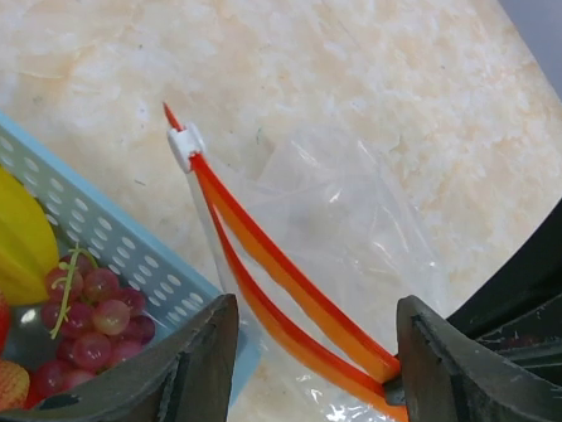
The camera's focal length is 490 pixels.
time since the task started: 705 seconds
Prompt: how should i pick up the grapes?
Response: hold them gently so you don't squash them.

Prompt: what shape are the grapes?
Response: round to slightly oval

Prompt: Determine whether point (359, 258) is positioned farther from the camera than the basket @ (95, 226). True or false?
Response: True

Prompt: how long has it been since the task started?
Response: it's been 705 seconds since the task started.

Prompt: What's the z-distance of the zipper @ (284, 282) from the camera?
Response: ~16.5 centimetres

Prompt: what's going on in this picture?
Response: a black gripper is at a clear plastic bag with an orange-red zip and a white slider, next to a light blue basket of fruit on a beige speckled surface.

